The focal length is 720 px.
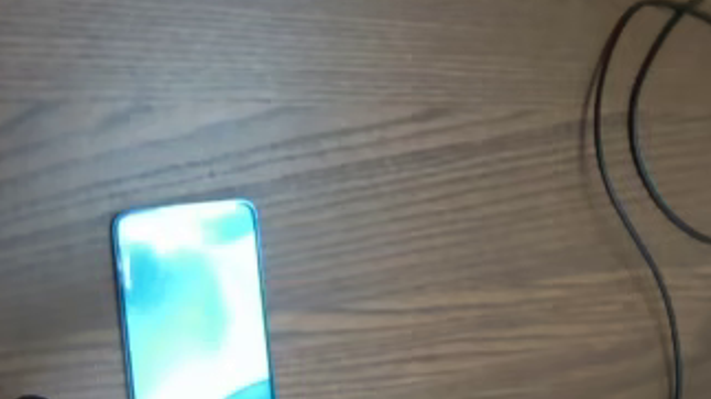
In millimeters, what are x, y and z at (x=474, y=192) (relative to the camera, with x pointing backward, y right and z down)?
(-473, 80, -5)

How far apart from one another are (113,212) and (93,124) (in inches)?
1.86

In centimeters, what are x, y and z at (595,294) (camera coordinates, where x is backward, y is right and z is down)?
(-51.1, 17.5, 6.9)

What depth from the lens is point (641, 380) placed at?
1.725 ft

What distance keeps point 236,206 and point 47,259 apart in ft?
0.32

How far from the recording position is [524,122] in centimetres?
49.1

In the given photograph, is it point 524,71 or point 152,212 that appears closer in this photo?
point 152,212

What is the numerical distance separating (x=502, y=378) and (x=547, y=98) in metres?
0.20

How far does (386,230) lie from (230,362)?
0.400ft

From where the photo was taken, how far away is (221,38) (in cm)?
41.2

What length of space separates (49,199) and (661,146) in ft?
1.40

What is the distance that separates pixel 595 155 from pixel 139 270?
32.4 centimetres

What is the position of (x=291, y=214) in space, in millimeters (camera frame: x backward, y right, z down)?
(-425, -37, 9)

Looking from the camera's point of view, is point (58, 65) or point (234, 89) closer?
point (58, 65)

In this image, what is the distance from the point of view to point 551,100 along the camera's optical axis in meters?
0.50

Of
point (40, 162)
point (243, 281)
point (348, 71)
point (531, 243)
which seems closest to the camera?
point (40, 162)

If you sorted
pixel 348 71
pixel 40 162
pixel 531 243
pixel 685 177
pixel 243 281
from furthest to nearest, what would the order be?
pixel 685 177 > pixel 531 243 > pixel 348 71 > pixel 243 281 > pixel 40 162

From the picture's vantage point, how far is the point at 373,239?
0.45 meters

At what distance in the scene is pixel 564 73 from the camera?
1.659 feet

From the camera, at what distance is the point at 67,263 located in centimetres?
37.9

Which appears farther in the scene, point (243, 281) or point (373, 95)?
point (373, 95)

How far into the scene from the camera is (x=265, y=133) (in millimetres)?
420

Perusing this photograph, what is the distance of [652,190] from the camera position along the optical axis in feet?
1.75
